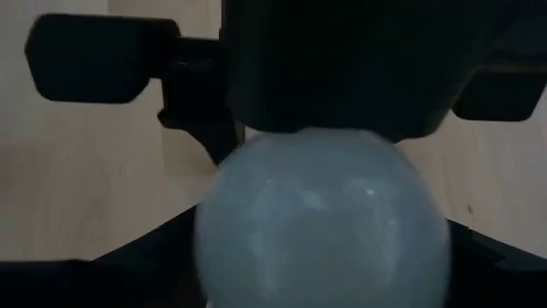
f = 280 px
how far away is pixel <149, 187> from the camera in this shot
In centimetres, please.
Answer: ~21.2 cm
Tell me the distance between the camera and pixel <508, 174>. In centimetres, please.
Answer: ~21.9 cm
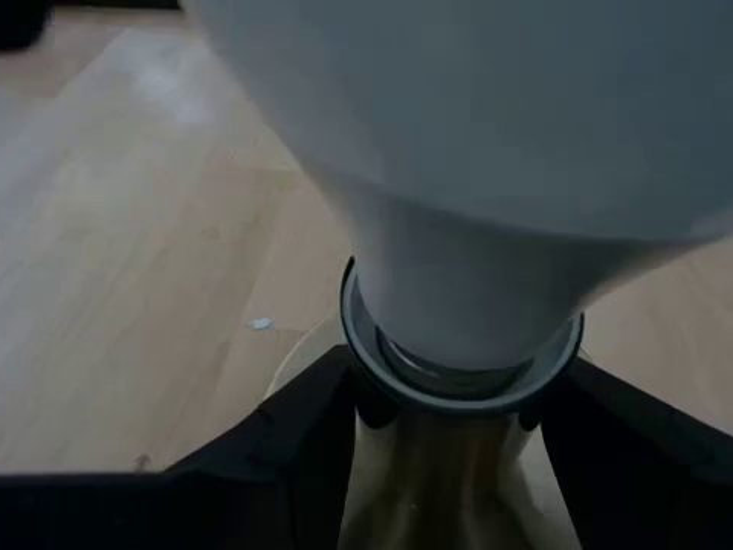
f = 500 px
how far away is pixel <678, 274> from the camera in this shot
In centimetres, please.
Answer: ~20.4 cm
Tell me the distance between the camera and pixel <22, 408>. In centimetres, please.
Answer: ~18.3 cm
